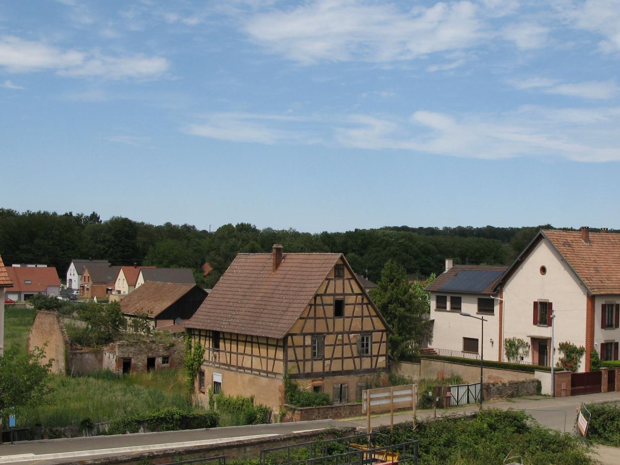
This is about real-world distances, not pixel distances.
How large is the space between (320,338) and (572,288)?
48.3 ft

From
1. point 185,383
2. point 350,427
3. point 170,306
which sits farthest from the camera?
point 170,306

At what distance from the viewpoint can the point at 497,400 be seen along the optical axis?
38.4 m

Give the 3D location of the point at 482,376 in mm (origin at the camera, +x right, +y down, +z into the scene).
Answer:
(8969, 7464, 41400)

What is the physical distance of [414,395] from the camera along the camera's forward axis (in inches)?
1116

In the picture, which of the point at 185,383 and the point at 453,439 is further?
the point at 185,383

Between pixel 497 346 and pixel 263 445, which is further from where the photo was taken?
pixel 497 346

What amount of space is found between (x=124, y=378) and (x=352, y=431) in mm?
18025

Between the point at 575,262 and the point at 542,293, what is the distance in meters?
2.62

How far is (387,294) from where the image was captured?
47.3 m

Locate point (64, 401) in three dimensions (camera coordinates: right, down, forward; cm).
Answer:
(-998, 690, 3342)

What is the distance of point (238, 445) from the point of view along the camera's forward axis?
79.6 ft

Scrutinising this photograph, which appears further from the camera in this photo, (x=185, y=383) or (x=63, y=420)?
(x=185, y=383)

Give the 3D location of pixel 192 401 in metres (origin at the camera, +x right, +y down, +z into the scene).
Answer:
(-5.75, 8.35, 40.09)

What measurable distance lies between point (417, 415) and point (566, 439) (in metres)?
7.27

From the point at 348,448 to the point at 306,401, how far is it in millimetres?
9958

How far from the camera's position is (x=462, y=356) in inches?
1954

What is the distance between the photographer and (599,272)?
43.1 meters

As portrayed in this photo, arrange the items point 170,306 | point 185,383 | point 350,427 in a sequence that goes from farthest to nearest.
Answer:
1. point 170,306
2. point 185,383
3. point 350,427

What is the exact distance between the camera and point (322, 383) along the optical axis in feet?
121

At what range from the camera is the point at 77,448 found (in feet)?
87.5

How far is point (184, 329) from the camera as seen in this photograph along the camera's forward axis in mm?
51888

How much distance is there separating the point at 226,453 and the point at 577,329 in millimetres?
24554
